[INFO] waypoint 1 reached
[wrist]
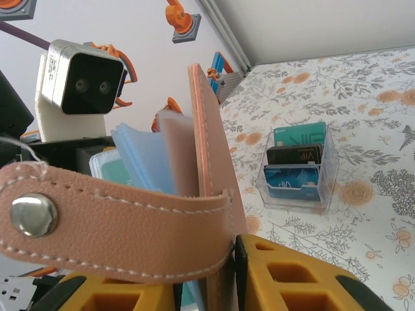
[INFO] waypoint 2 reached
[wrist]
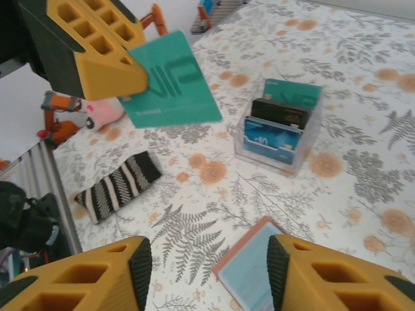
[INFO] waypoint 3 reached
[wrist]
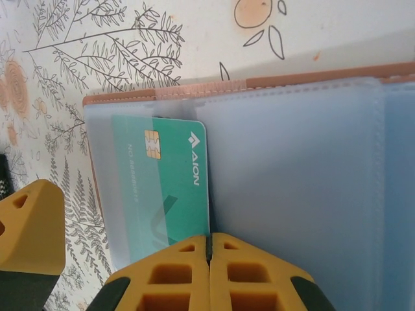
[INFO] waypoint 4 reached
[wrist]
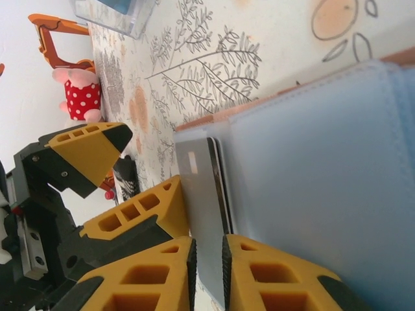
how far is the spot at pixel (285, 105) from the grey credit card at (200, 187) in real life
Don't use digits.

seven centimetres

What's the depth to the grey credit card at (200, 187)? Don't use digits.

thirteen centimetres

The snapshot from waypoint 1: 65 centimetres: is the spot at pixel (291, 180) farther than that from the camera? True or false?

false

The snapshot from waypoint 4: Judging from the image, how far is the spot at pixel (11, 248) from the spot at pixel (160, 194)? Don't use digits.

nine centimetres

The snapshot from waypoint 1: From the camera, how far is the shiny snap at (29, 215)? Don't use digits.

five centimetres

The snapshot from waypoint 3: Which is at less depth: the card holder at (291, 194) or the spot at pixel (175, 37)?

the card holder at (291, 194)

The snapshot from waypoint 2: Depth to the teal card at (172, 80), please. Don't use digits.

fifteen centimetres

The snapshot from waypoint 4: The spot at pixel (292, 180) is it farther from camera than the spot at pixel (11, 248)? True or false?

false

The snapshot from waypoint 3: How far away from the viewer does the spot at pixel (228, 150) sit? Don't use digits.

nine centimetres

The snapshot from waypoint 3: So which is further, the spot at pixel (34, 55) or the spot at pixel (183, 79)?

the spot at pixel (34, 55)

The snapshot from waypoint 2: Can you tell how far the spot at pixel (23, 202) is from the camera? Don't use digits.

forty-one centimetres

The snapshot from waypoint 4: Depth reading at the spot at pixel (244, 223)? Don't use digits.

ten centimetres

